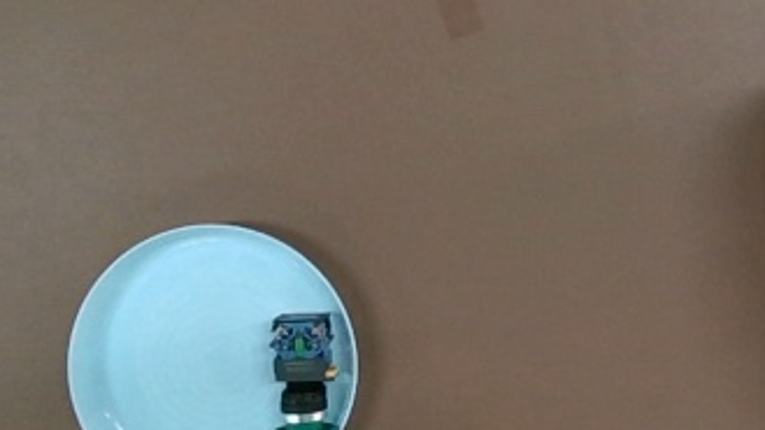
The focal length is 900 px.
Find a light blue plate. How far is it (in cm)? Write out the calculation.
Location: (173, 389)
Edge pixels: (79, 309), (346, 418)
Apparent size = √((346 - 79)² + (418 - 309)²) = 288 px
Physical size ≈ 18.6 cm
Distance from the camera = focal length · physical size / apparent size = 900 · 18.6 / 288 = 58.1 cm
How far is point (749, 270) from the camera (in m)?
0.60
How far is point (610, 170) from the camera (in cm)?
60.1
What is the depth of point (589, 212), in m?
0.60
